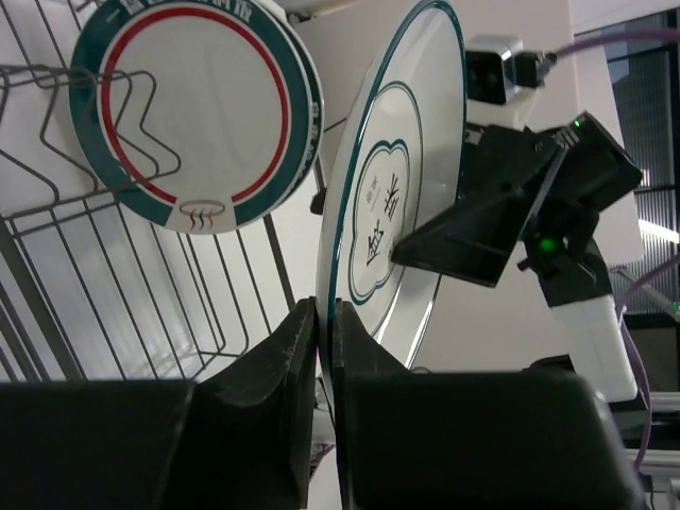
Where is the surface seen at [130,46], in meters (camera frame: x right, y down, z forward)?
(-0.176, -0.172, 0.339)

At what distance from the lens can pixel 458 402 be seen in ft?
0.108

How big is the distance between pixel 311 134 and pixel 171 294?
0.228m

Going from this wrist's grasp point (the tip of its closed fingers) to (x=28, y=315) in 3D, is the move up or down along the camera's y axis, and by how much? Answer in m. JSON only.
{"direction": "down", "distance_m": 0.025}

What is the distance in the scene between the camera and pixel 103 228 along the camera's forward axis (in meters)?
0.369

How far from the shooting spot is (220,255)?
1.738 ft

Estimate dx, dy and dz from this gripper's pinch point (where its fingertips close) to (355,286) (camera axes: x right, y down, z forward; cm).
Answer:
(1.2, -0.5, 3.3)

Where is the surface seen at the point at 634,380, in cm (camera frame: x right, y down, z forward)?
(32.8, 14.2, 46.5)

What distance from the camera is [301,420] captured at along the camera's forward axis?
3.38 inches

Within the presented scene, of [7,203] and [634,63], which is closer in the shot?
[7,203]

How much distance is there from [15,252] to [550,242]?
1.382 feet

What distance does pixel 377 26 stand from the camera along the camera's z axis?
97.6 cm

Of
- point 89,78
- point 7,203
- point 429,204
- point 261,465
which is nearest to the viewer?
point 261,465

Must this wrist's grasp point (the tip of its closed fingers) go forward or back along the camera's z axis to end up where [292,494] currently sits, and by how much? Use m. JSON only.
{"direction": "back", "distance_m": 0.071}

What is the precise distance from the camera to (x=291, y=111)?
1.159 feet

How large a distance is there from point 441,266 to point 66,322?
292 mm

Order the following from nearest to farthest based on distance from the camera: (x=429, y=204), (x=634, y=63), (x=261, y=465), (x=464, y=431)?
(x=464, y=431), (x=261, y=465), (x=429, y=204), (x=634, y=63)

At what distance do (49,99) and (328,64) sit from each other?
80.3 centimetres

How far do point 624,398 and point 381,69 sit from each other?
0.509 metres

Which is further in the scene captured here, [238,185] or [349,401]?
[238,185]

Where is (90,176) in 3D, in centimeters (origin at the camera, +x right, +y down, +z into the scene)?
(-22.2, -6.9, 36.2)

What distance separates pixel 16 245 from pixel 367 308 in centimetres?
26.8

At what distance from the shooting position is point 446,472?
0.030m

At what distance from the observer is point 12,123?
305mm

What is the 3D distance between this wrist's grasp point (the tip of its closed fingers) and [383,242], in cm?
6.9

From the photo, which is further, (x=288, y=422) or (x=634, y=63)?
(x=634, y=63)

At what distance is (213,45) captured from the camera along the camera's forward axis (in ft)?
1.112
